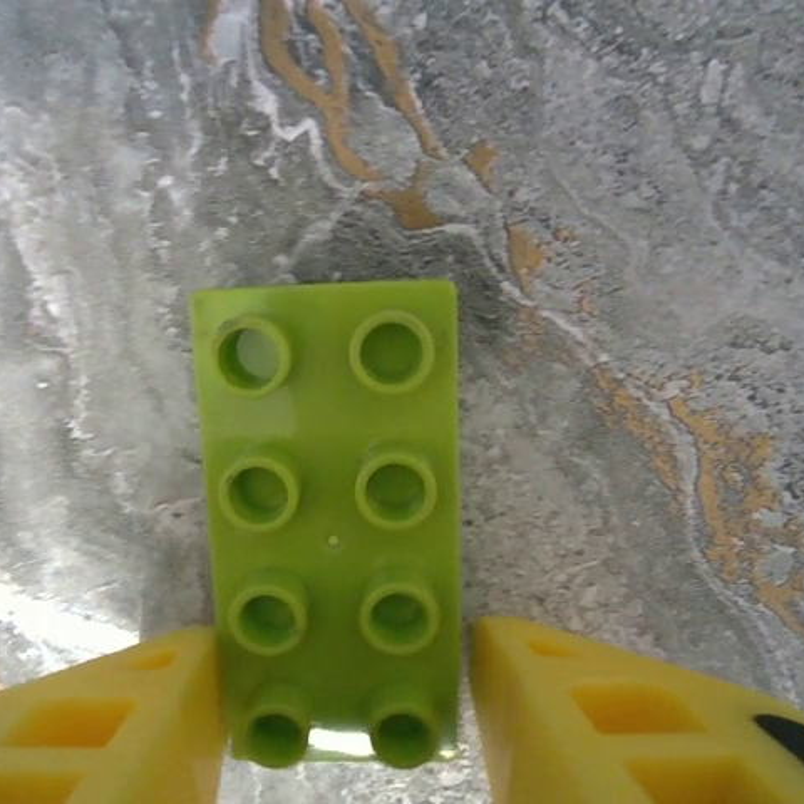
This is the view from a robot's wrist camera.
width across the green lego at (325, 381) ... 31 mm
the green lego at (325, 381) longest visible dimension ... 63 mm
